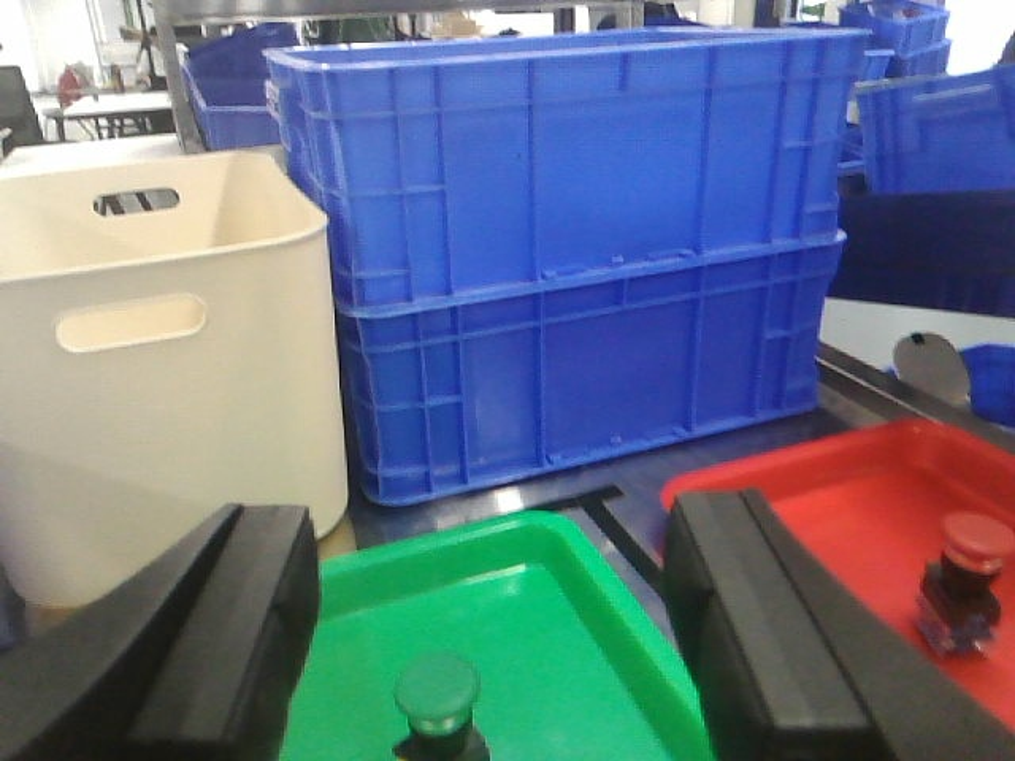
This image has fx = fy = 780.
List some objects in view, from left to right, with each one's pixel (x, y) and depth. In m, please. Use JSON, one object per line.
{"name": "beige plastic bin", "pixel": [168, 359], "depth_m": 0.461}
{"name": "bottle with green cap", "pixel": [436, 693], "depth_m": 0.344}
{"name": "blue plastic crate", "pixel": [443, 168], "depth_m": 0.516}
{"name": "blue plastic crate", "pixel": [452, 395], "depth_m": 0.580}
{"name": "green tray", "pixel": [570, 665], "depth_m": 0.451}
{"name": "red tray", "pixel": [869, 504], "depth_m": 0.577}
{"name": "blue plastic crate", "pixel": [938, 133], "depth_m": 0.895}
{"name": "bottle with red cap", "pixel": [960, 612], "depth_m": 0.428}

